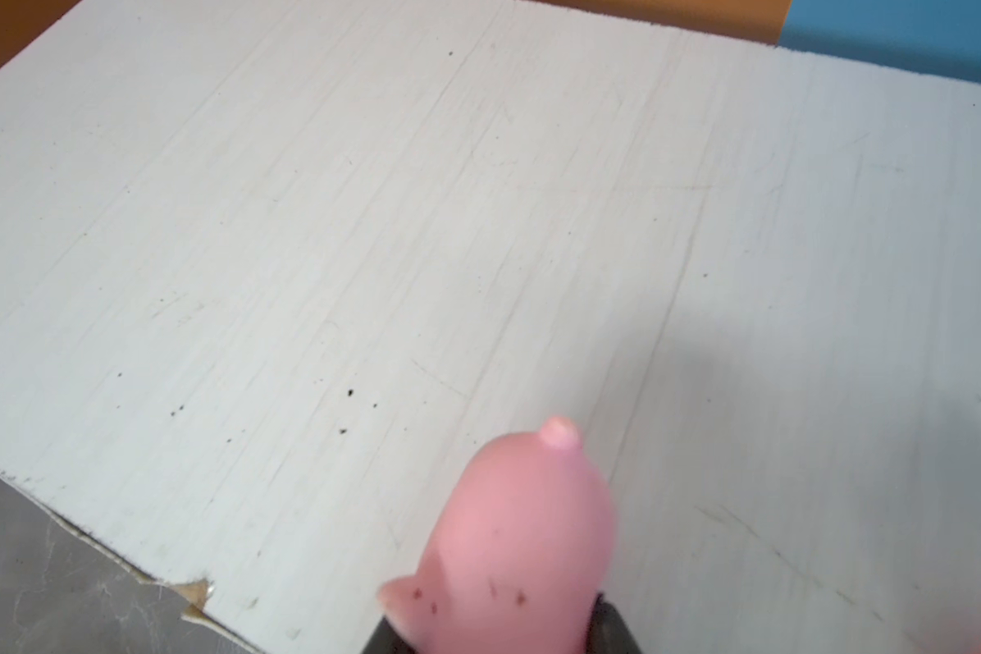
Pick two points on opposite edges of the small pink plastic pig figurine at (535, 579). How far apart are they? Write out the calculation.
Physical size ≈ 3.6 cm
Opposite edges: (401, 636), (612, 547)
Apparent size = √((612 - 401)² + (636 - 547)²) = 229 px
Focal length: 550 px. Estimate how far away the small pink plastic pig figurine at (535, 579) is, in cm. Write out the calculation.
Depth = focal length · physical size / apparent size = 550 · 3.6 / 229 = 8.6 cm
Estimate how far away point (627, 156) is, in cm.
15.9
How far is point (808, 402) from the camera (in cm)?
12.0
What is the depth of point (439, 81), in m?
0.18
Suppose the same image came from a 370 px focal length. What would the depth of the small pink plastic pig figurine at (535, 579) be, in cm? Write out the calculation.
Depth = focal length · physical size / apparent size = 370 · 3.6 / 229 = 5.8 cm
